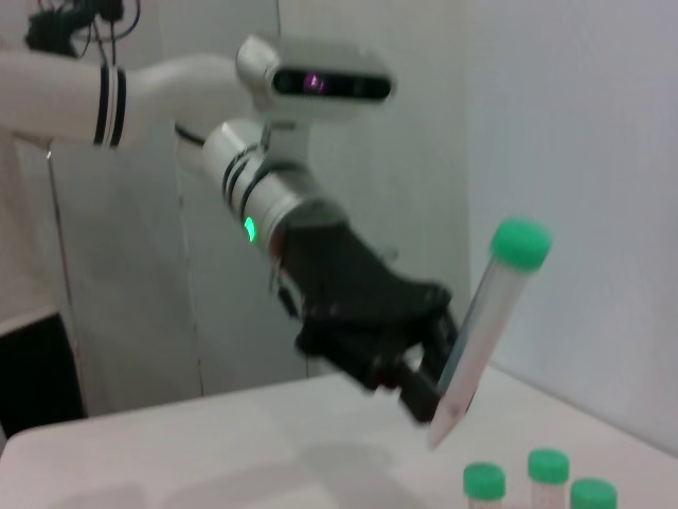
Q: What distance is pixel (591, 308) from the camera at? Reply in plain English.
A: The picture puts pixel (591, 308) at a depth of 73.0 cm.
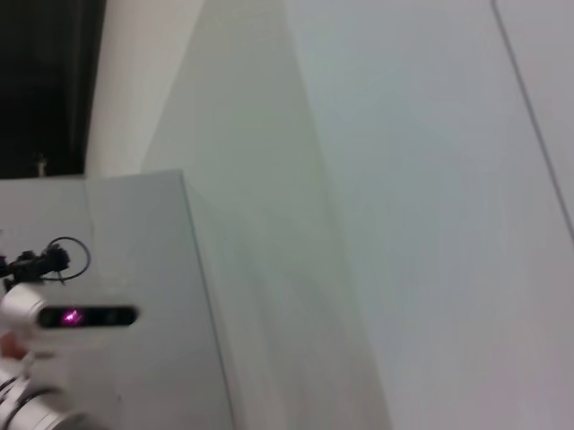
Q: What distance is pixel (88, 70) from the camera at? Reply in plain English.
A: The picture puts pixel (88, 70) at a depth of 450.2 cm.
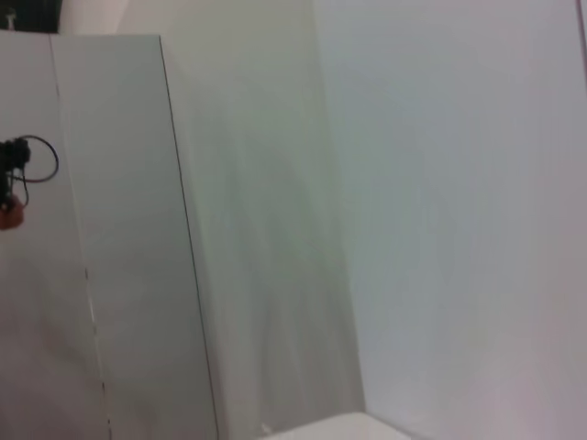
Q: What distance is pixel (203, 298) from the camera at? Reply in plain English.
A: The picture puts pixel (203, 298) at a depth of 182.3 cm.
